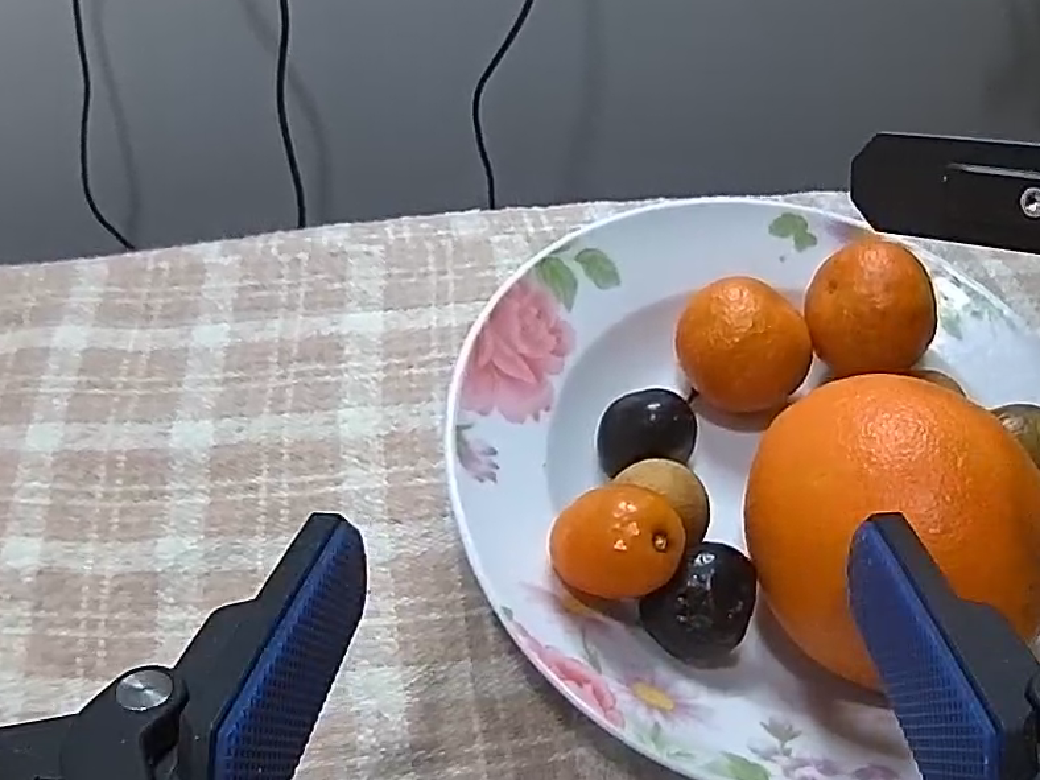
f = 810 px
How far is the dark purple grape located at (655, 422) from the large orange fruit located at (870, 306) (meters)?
It comes to 0.067 meters.
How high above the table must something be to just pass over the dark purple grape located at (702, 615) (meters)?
It reaches 0.033 meters.
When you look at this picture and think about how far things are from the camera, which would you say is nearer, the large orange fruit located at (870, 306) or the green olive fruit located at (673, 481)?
The green olive fruit, by the look of it.
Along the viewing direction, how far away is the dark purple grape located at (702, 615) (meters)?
Close to 0.159 meters.
